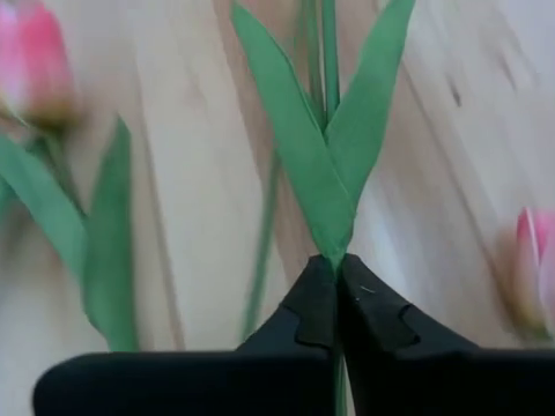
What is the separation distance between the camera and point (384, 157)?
0.520ft

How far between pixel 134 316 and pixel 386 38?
16.4 cm

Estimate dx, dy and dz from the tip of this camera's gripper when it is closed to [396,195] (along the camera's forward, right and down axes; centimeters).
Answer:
(4.5, 3.2, -2.4)

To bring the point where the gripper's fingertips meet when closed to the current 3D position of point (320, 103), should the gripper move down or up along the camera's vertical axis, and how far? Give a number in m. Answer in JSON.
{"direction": "up", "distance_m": 0.067}

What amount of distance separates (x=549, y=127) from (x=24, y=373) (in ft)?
0.779

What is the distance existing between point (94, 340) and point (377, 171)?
0.133 metres

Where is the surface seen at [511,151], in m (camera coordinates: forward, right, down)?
(0.152, 0.099, -0.024)

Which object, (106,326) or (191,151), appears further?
(191,151)

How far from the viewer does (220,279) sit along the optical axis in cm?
15.2

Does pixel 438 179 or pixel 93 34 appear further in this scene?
pixel 93 34

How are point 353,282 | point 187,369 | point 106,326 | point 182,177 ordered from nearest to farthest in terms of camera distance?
1. point 187,369
2. point 353,282
3. point 106,326
4. point 182,177

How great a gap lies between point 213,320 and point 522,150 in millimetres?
145

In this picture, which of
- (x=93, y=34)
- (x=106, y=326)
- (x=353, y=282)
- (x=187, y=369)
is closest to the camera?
(x=187, y=369)

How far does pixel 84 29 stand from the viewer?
7.92 inches

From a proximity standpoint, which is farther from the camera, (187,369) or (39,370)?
(39,370)

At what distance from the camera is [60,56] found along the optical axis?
0.525 ft

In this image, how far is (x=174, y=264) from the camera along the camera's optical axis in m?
0.156

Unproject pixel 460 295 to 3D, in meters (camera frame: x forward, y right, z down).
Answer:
(0.138, 0.070, 0.033)

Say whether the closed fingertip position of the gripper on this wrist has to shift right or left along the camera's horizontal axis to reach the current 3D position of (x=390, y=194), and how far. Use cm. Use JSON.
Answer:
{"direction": "right", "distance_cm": 3.0}

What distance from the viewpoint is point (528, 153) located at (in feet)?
0.495

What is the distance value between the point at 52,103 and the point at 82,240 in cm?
5.9

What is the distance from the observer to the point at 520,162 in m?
0.150

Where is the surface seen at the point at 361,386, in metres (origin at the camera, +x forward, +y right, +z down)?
(0.076, 0.017, 0.037)

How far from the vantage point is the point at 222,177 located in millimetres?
165

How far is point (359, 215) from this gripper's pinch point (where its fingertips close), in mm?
50

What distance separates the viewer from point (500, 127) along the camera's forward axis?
156 millimetres
